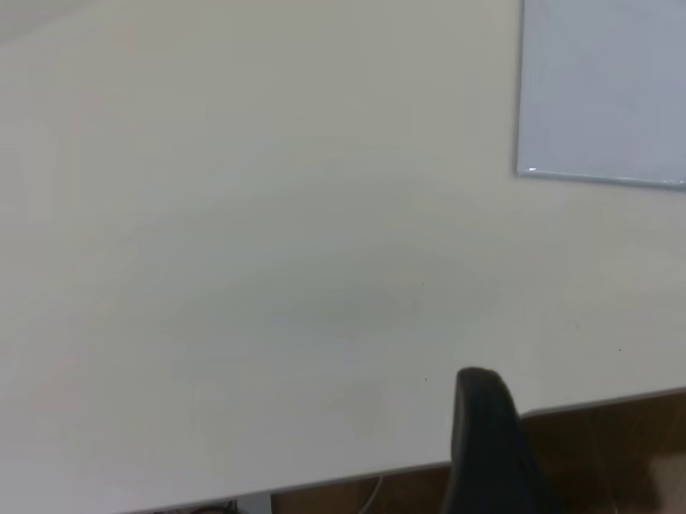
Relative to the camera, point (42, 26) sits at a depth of 24.9 in.
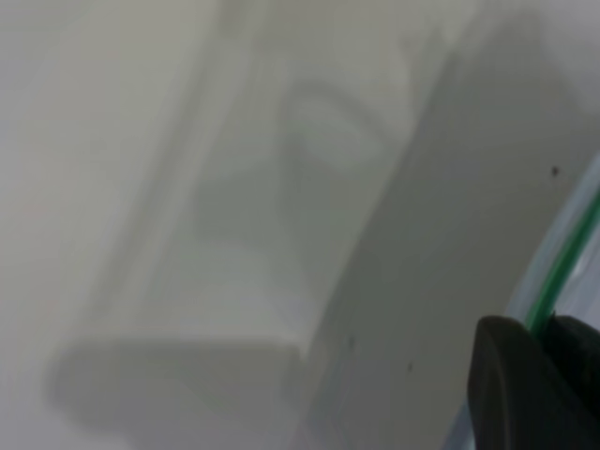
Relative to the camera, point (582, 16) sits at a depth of 12.0 in.
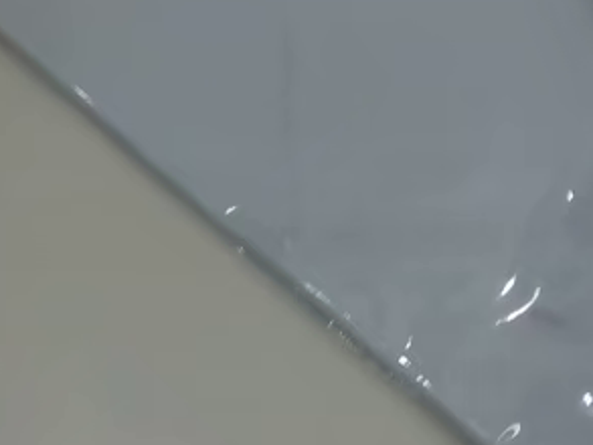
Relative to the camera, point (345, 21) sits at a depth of 19.8 in.
